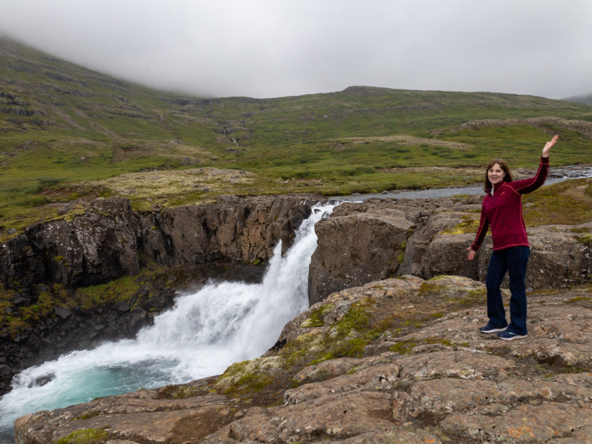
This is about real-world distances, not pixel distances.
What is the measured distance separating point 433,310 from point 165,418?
10019 mm

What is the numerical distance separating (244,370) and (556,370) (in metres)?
9.50

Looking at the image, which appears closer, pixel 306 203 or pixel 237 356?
pixel 237 356

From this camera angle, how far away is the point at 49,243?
4377 centimetres

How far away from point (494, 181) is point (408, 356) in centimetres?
544

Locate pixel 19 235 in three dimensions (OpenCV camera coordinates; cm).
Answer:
(-3601, 176, 4248)

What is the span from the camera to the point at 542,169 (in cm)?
749

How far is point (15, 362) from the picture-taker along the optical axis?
115ft

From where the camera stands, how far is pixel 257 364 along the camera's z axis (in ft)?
38.8

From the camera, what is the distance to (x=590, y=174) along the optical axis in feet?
227

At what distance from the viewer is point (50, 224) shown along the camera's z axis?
145ft

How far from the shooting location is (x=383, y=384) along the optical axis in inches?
301

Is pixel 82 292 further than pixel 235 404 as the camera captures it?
Yes

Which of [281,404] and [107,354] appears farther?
[107,354]

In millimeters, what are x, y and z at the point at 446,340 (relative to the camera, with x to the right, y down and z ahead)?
(4371, 3454, 9051)

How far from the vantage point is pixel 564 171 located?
7697cm

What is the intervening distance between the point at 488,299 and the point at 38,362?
4632cm

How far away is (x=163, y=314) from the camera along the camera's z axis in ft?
145

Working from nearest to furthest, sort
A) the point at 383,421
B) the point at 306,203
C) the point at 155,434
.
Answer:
the point at 383,421
the point at 155,434
the point at 306,203

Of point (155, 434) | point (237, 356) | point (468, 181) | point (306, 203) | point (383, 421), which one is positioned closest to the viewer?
point (383, 421)

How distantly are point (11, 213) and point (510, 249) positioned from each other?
224ft

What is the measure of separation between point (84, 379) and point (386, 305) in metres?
35.3

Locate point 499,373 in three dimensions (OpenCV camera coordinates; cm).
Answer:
(449, 334, 682)
